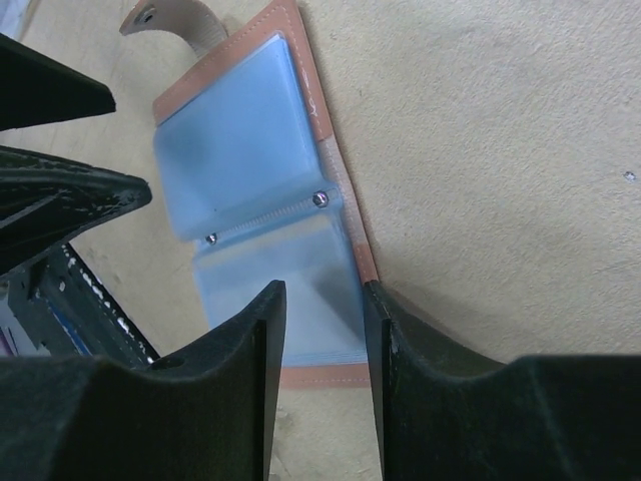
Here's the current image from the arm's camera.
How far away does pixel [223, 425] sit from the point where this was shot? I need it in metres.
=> Around 0.064 m.
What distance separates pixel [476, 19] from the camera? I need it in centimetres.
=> 12.1 cm from the camera.
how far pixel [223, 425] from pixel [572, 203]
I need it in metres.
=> Straight line: 0.111 m.
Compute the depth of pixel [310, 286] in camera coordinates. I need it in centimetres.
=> That's 16.3 cm.
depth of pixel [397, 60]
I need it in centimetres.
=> It's about 13.7 cm away.
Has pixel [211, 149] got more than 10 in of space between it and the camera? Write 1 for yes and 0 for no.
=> 0
